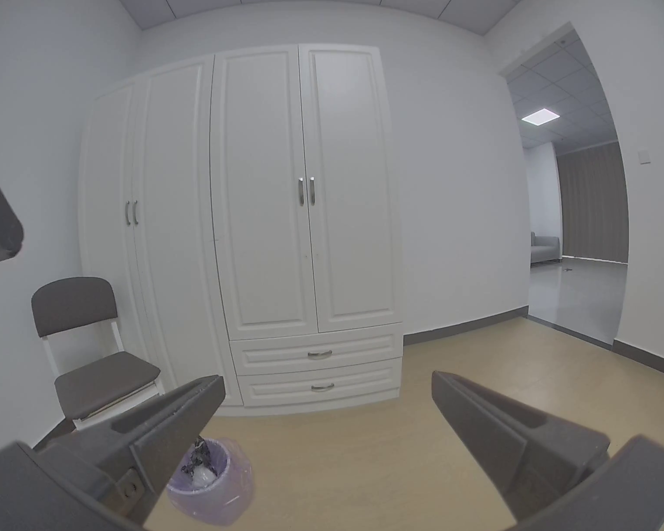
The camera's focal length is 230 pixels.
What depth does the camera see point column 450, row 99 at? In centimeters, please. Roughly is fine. 148
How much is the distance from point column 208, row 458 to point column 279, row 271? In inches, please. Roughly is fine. 29
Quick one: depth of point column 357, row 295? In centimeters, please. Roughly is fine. 97
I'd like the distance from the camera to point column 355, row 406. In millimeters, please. 1051
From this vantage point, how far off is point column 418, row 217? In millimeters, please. 1556
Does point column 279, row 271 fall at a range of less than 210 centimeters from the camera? Yes.
